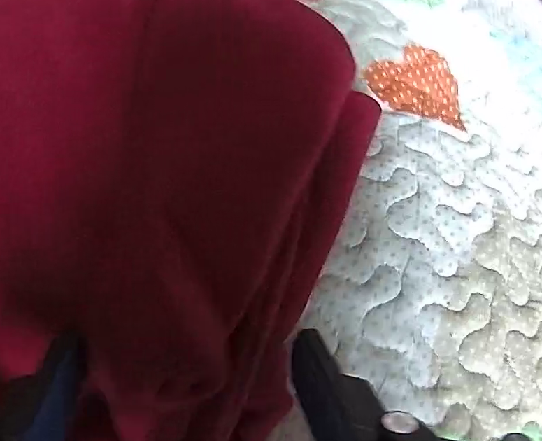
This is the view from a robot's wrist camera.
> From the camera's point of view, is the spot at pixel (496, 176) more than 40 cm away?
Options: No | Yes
No
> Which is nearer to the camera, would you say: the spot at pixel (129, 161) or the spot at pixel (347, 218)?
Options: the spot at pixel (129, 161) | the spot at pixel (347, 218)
the spot at pixel (129, 161)
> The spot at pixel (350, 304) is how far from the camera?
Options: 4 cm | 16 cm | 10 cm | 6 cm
16 cm
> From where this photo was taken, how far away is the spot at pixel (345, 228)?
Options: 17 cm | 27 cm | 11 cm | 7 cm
17 cm
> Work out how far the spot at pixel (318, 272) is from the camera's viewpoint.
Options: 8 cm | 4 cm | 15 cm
15 cm
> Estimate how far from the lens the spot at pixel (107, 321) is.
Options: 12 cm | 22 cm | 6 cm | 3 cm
12 cm
